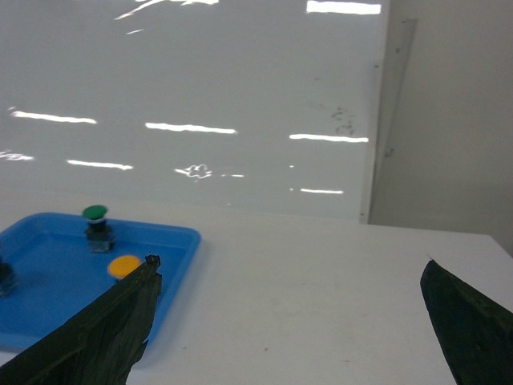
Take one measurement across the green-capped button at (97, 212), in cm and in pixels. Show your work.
Real size ≈ 3.8 cm
Opposite edges: (82, 214), (106, 211)
Apparent size = sqrt((106 - 82)^2 + (214 - 211)^2) = 24 px
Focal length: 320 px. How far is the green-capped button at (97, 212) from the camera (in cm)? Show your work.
Depth = focal length * real size / apparent size = 320 * 3.8 / 24 = 50.7 cm
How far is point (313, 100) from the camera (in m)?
0.681
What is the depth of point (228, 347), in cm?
40.7
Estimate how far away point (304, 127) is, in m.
0.689
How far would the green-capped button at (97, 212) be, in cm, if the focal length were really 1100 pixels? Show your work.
Depth = focal length * real size / apparent size = 1100 * 3.8 / 24 = 174.2 cm
